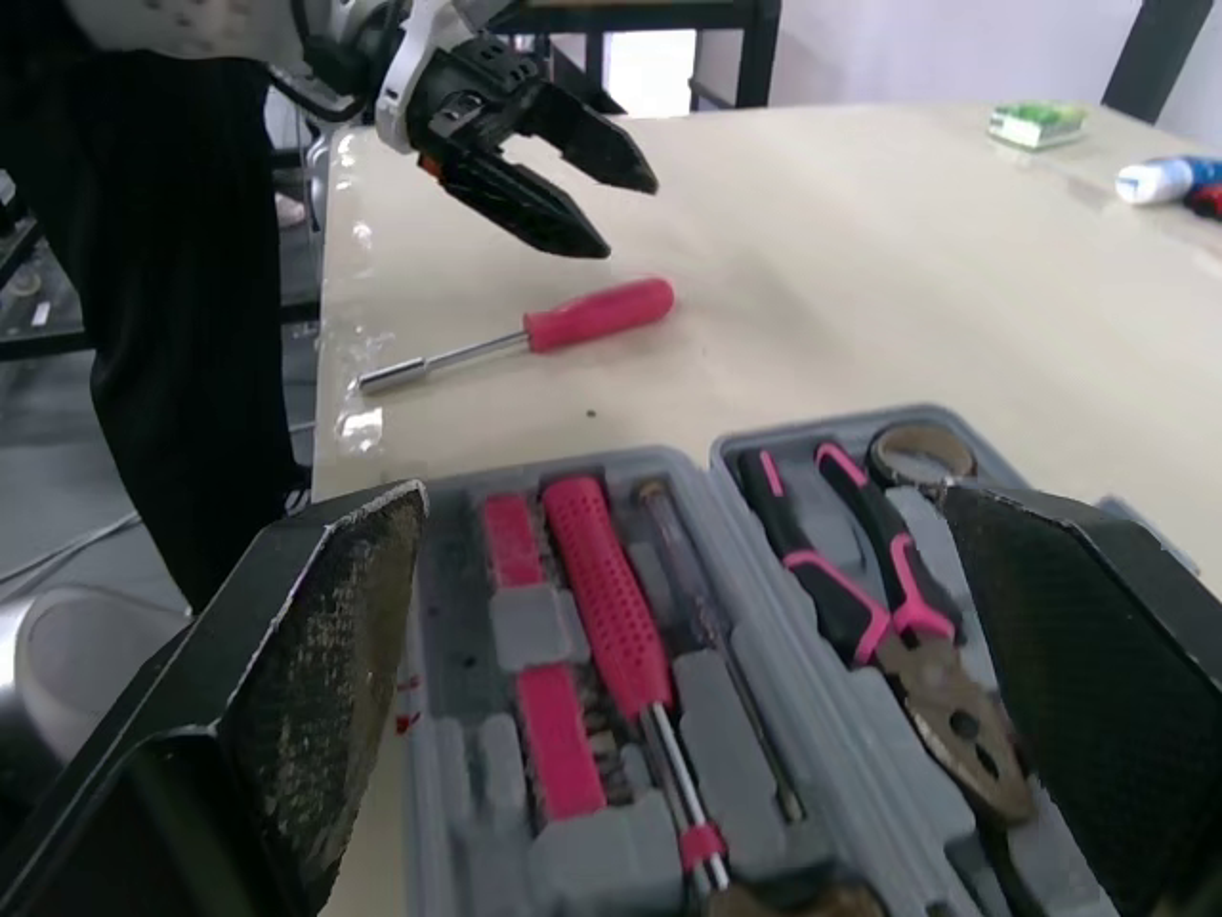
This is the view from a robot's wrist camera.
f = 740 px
Which way the red handle moves to reach the dark tape roll, left or right in the image: right.
the depth move for the grey plastic tool case at 888,816 to reach the red handle, relative to the camera, is farther
depth from camera, the grey plastic tool case at 888,816 vs the dark tape roll: closer
Toward the dark tape roll, the red handle must move in the image in this vertical direction: down.
In this photo, the way the red handle must go, left or right, to reach the grey plastic tool case at 888,816 is right.
The dark tape roll is the target; the vertical direction the grey plastic tool case at 888,816 needs to travel in the image is up.
